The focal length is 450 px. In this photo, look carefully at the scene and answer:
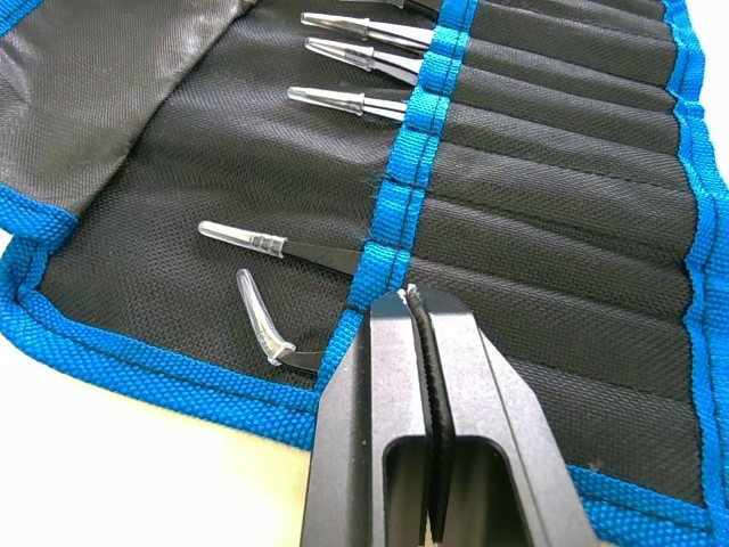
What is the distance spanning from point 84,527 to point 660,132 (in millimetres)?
196

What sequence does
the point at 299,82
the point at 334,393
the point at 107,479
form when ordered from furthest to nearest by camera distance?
the point at 299,82 > the point at 107,479 > the point at 334,393

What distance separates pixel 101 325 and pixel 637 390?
0.131m

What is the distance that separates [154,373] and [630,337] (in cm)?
11.7

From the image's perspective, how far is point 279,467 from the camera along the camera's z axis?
0.099 meters

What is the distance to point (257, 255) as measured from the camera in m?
0.121

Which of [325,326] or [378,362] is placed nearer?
[378,362]

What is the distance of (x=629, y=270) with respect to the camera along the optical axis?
0.118m

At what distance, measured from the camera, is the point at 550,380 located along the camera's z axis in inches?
4.15

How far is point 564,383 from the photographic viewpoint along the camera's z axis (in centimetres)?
10.5

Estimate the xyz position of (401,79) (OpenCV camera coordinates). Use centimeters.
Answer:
(1.3, -6.5, 15.1)

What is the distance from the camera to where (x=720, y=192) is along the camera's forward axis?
13.0cm

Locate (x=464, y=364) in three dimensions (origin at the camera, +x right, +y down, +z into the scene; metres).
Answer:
(0.015, 0.014, 0.068)

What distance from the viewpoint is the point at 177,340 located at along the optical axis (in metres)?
0.110

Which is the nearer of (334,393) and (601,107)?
(334,393)

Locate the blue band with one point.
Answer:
(401, 184)

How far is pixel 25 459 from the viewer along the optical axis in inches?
3.89

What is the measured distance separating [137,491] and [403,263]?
80 mm
